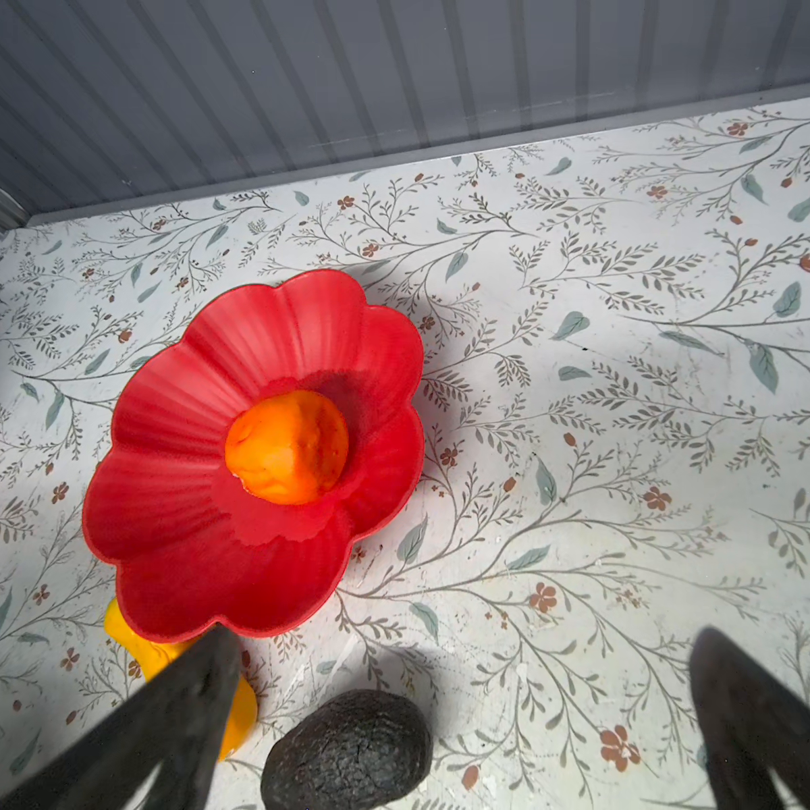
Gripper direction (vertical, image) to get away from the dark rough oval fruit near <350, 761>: up.
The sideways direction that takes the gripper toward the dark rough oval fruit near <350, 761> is left.
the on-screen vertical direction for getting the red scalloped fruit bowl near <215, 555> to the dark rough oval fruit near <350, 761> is down
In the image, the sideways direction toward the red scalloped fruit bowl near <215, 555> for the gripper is left.
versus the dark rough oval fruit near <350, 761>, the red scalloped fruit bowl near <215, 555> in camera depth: farther
